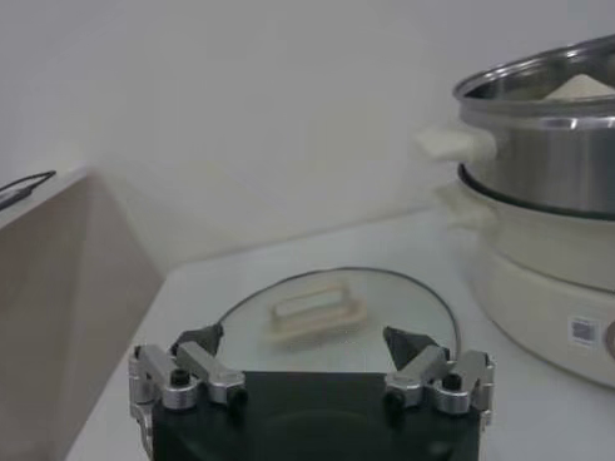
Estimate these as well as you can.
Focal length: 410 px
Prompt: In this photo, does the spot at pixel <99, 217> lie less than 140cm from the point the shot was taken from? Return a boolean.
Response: true

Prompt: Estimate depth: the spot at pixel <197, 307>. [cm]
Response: 57.0

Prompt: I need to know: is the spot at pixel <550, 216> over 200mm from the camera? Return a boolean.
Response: true

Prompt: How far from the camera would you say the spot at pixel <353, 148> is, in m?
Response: 0.639

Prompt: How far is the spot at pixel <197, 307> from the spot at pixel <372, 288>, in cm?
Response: 24.4

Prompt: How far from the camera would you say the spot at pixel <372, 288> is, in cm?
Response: 51.4

